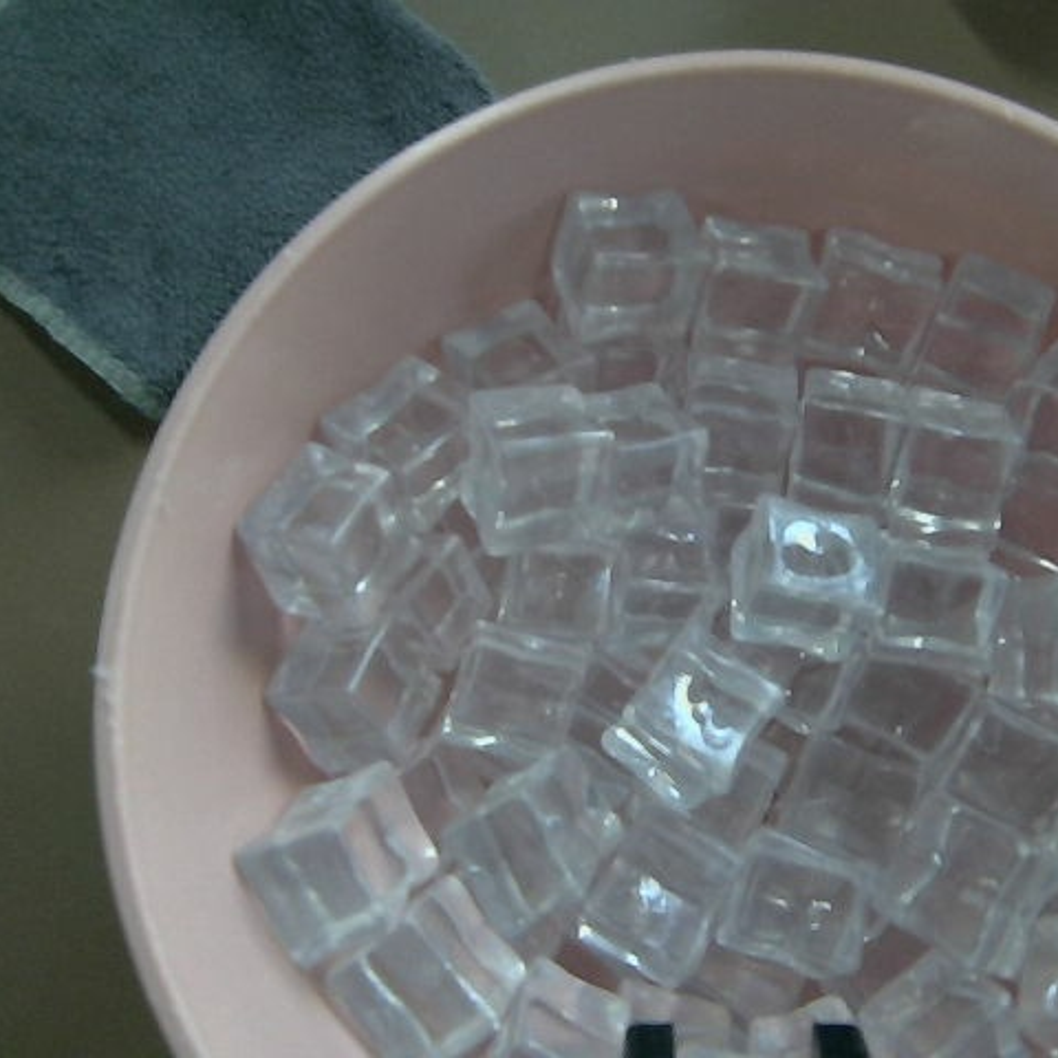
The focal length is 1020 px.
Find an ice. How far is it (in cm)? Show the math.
Location: (331, 871)
Endpoints: (260, 903), (417, 822)
Span in pixels = √((417 - 260)² + (903 - 822)²) = 177 px
Actual span ≈ 2.8 cm
Depth = focal length × actual span / span in pixels = 1020 × 2.8 / 177 = 16.1 cm
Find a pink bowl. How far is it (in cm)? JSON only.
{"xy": [816, 142], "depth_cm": 19.2}
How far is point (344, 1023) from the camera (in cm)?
16.4
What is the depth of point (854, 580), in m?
0.191
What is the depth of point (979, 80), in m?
0.290
